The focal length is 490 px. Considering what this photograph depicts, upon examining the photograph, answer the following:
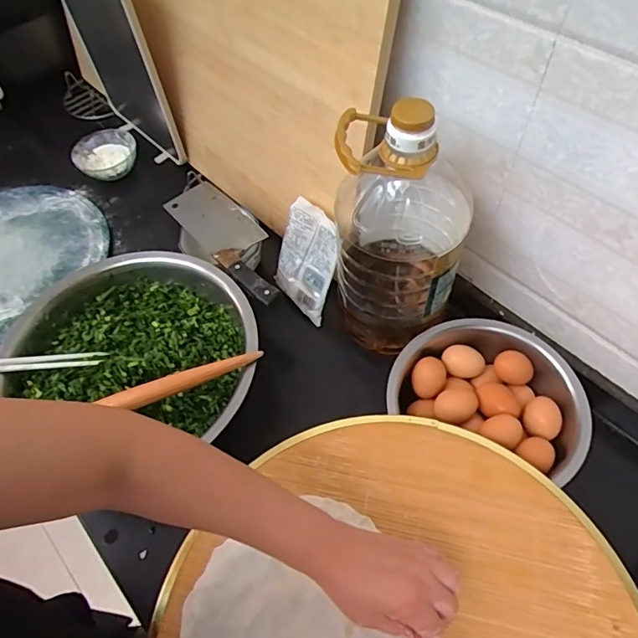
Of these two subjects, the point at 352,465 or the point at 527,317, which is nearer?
the point at 352,465

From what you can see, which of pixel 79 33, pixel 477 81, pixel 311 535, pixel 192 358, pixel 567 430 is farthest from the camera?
pixel 79 33

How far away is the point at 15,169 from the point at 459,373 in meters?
1.024

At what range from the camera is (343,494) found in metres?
0.515

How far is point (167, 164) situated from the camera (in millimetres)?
968

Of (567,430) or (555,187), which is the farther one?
(567,430)

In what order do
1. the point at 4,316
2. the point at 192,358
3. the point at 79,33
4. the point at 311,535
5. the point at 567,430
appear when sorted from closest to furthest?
the point at 311,535, the point at 567,430, the point at 192,358, the point at 4,316, the point at 79,33

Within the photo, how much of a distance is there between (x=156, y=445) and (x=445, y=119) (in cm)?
47.5

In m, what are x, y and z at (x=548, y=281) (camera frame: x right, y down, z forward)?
(0.287, -0.047, 0.606)

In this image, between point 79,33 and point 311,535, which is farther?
point 79,33

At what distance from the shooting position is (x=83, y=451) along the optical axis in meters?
0.319

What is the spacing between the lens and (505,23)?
451mm

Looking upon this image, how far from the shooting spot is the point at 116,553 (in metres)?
0.593

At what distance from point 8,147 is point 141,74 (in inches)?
14.11

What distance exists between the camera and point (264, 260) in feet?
2.642

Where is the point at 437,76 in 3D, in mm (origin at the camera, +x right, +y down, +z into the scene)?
(133, -273, 546)

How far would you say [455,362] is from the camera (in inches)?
25.70

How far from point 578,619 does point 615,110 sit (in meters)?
0.457

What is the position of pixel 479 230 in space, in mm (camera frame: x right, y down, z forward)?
(208, -115, 631)

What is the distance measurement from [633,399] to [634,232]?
0.242 m

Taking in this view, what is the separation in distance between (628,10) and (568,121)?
10.1cm

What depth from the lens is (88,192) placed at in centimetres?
91.7

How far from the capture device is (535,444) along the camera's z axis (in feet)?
1.903
